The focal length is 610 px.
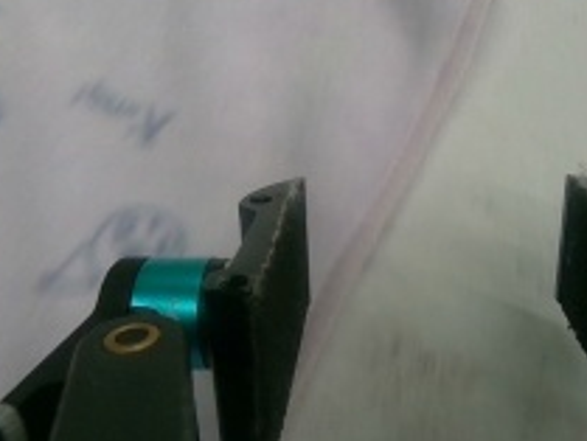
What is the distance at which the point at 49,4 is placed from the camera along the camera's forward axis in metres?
0.165

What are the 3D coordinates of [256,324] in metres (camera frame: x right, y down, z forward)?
(-0.004, 0.012, 0.070)

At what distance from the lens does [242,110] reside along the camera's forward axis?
0.139 meters

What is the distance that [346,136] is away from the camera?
131 mm

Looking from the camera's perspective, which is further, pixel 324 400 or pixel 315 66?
pixel 315 66

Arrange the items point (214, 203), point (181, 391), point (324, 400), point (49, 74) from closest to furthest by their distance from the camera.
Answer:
point (181, 391) < point (324, 400) < point (214, 203) < point (49, 74)

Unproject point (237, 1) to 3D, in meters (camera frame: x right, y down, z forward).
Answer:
(-0.014, -0.056, 0.156)

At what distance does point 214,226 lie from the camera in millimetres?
126

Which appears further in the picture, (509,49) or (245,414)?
(509,49)

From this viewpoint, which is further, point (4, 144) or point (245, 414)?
point (4, 144)

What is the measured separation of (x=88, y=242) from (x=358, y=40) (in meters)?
0.075

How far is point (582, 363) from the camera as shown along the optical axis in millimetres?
102

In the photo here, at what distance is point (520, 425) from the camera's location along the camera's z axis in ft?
0.324

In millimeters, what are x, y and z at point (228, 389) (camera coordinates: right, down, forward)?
(-7, 19, 71)

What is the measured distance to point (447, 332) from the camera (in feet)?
0.354

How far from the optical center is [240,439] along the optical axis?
0.073m

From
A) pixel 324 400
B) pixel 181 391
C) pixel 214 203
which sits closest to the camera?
pixel 181 391

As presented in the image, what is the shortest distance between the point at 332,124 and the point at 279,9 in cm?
3.9

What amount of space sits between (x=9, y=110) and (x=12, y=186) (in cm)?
2.2

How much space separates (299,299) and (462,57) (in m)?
0.078

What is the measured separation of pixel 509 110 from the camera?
12.8 cm

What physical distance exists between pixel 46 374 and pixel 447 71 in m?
0.103
